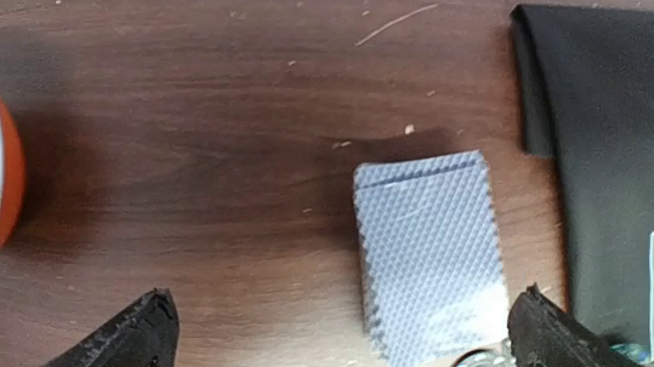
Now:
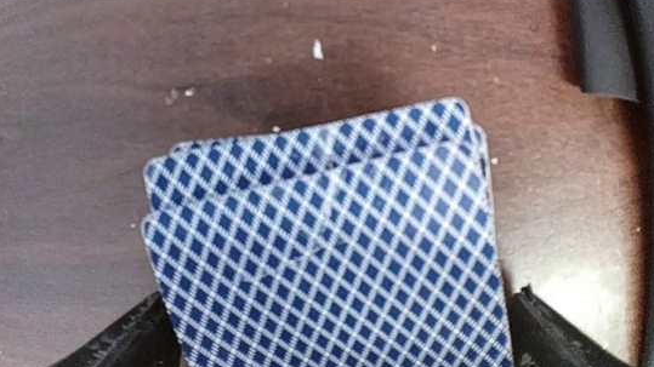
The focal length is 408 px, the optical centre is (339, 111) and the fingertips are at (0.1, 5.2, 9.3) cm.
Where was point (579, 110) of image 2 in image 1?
[525, 163]
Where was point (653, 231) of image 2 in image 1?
[564, 224]
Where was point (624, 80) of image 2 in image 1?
[546, 149]
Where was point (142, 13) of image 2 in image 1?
[319, 99]
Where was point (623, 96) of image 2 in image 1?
[546, 156]
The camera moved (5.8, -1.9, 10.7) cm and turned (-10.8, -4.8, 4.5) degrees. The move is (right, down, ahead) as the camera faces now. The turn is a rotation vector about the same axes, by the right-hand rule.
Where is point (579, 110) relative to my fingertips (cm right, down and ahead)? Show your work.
In image 1: (525, 163)
Lens distortion: too large to triangulate
Estimated depth ≈ 9.7 cm
Right of the camera ≈ 6.5 cm
Down from the camera ≈ 0.0 cm
Offset = (right, down, depth) − fingertips = (6.5, 0.0, 9.7) − (0.1, 5.2, 9.3) = (6.4, -5.2, 0.4) cm
If I closed now, would that point be between the fingertips? no
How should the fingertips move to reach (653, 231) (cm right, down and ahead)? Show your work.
In image 1: (564, 224)
Lens distortion: noticeable, but triangulation still works here
Corrected for the turn = (564, 224) rotated by (10.8, 4.8, -4.5) degrees = (609, 129)
Shift in y = 129 − 231 = -102 px
Pixels from centre = 129 − 111 = 18 px
Depth = (focal length × move down − pixels from centre × move ahead) / shift = (408 × (-1.9) − 18 × 10.7) / (-102) = (-775.2 − 192.6) / (-102) = -967.8 / (-102) = 9.5 cm
Right of the camera ≈ 9.5 cm
Down from the camera ≈ 3.7 cm
Offset = (right, down, depth) − fingertips = (9.5, 3.7, 9.5) − (0.1, 5.2, 9.3) = (9.4, -1.5, 0.2) cm
If I closed now, would that point be between the fingertips? no
